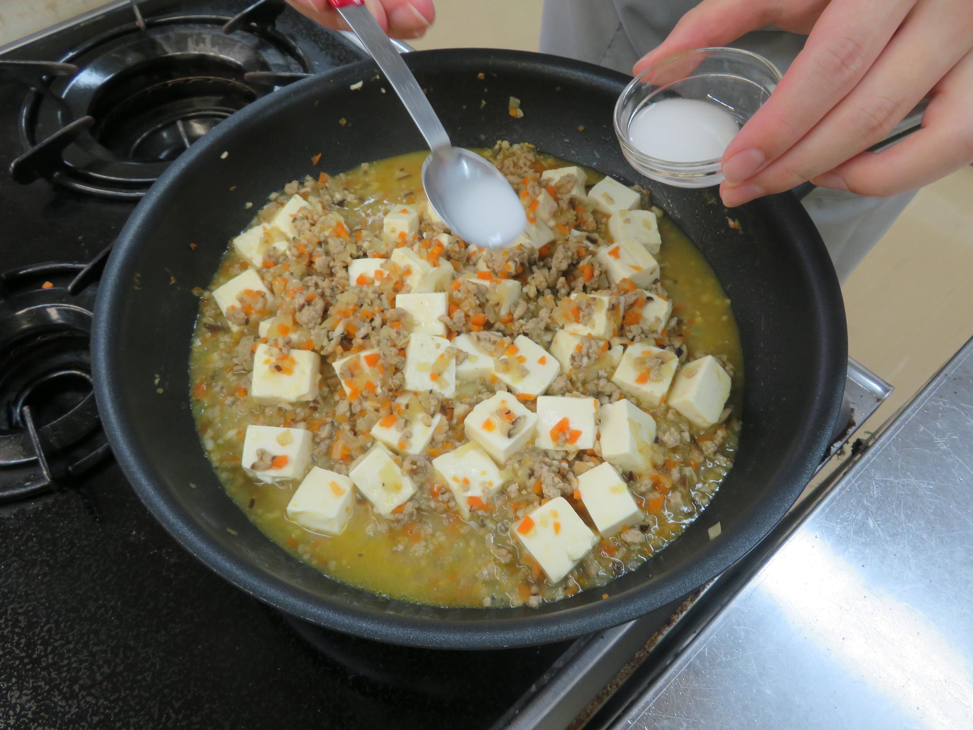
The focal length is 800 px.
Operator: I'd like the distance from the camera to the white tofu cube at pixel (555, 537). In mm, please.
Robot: 285 millimetres
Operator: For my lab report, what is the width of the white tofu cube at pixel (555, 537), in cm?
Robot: 2.3 centimetres
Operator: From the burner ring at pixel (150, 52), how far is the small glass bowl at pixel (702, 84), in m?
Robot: 0.269 metres
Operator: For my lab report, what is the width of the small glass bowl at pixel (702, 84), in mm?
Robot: 64 millimetres
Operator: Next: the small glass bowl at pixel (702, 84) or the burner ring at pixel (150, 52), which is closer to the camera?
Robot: the small glass bowl
